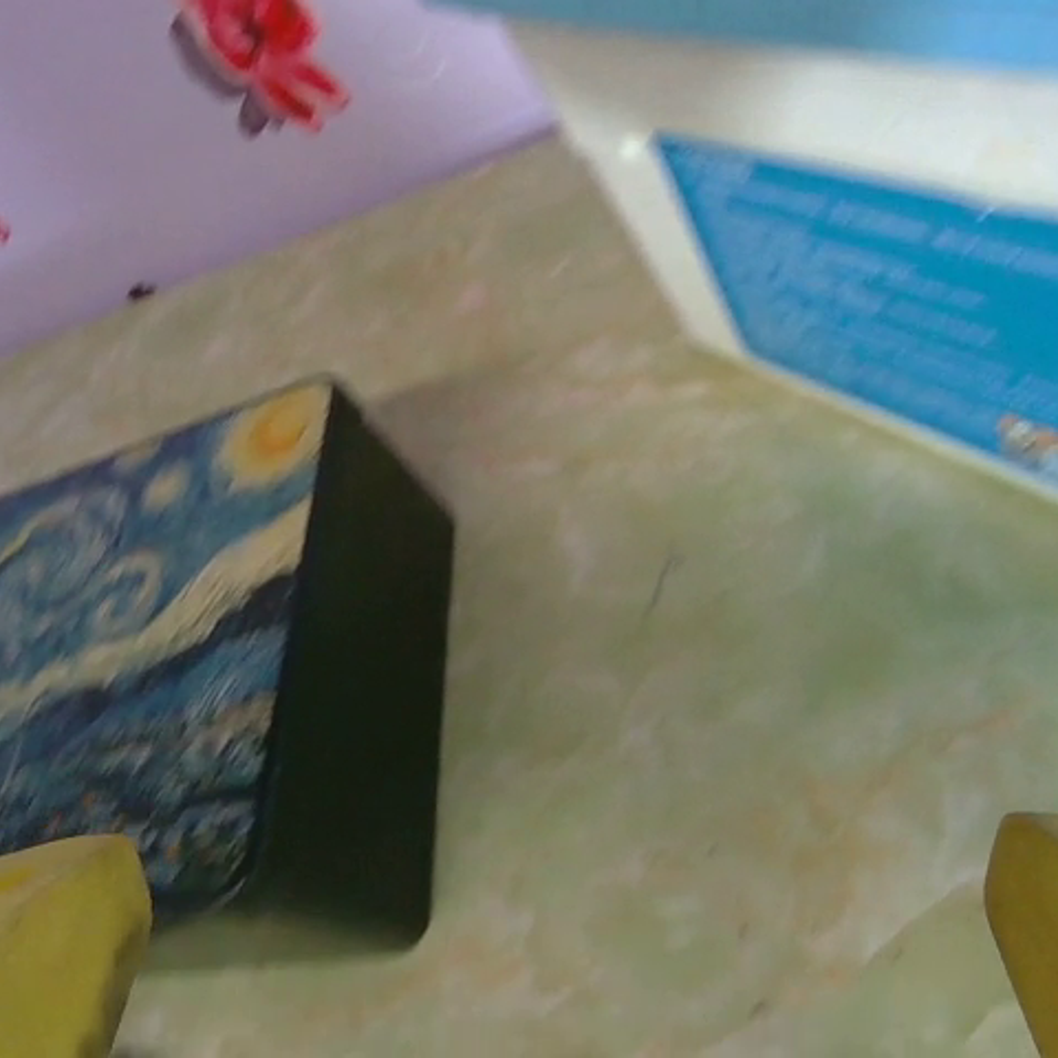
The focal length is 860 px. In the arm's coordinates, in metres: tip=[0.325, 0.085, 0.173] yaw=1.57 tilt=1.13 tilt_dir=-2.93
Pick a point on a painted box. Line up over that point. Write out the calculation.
Painted box: at (173, 644)
Where the gripper would land: (838, 1033)
Error right in the picture ≈ -0.160 m
Error up in the picture ≈ 0.104 m
Picture right, in the arm's axes = (cos(yaw), sin(yaw)) = (cos(1.57), sin(1.57)) = (0.001, 1.000)
Picture up, in the arm's axes = (-sin(yaw), cos(yaw)) = (-1.000, 0.001)
Move = error right · picture right + error up · picture up = -0.160 · (0.001, 1.000) + 0.104 · (-1.000, 0.001) = (-0.104, -0.160) m
Goal = tip + move = (0.325, 0.085) + (-0.104, -0.160) = (0.221, -0.075) m
Distance to move = √((-0.104)² + (-0.160)²) = 0.191 m
Lined up before the move (within 0.02 m)? 0.191 ≥ 0.02, so no
